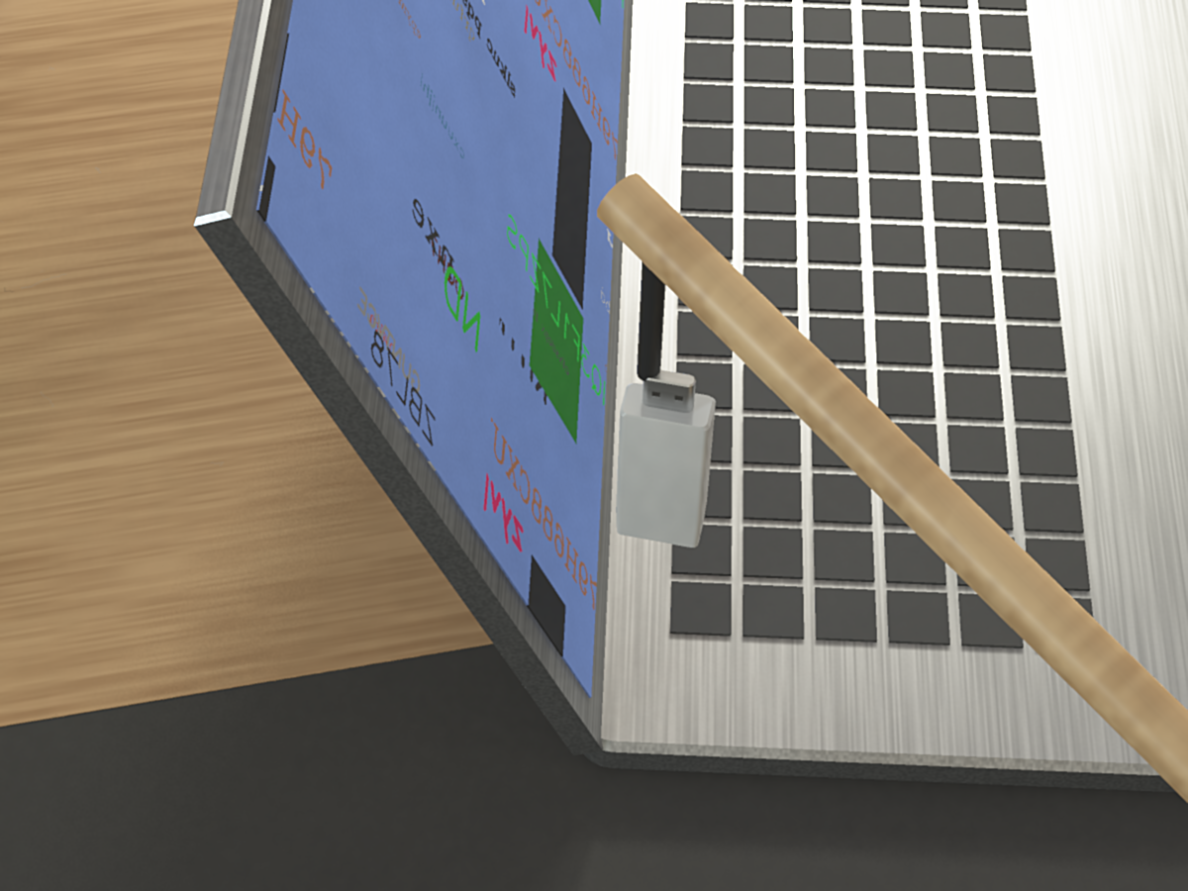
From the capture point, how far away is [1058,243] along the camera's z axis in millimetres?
707

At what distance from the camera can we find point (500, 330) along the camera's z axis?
583 mm

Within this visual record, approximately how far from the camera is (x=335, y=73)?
512 mm

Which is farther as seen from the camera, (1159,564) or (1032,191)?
(1032,191)

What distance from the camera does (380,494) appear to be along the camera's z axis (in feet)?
2.167

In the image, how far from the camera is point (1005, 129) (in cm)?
73.5

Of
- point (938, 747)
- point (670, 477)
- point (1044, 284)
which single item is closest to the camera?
point (670, 477)

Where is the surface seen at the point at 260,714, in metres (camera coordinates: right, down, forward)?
(-0.087, 0.070, 0.617)

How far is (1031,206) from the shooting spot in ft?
2.345

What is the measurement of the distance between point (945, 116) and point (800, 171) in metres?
0.052

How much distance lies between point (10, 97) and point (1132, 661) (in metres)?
0.525

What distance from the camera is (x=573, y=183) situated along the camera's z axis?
0.666 m

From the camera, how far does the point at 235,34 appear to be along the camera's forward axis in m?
0.483

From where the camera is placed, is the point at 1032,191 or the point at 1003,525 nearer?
the point at 1003,525

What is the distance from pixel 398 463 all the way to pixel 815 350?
187mm

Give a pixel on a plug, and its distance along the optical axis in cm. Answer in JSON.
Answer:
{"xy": [663, 459], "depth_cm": 38.2}

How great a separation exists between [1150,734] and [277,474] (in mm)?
385

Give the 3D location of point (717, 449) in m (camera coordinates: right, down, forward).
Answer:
(0.034, 0.001, 0.656)
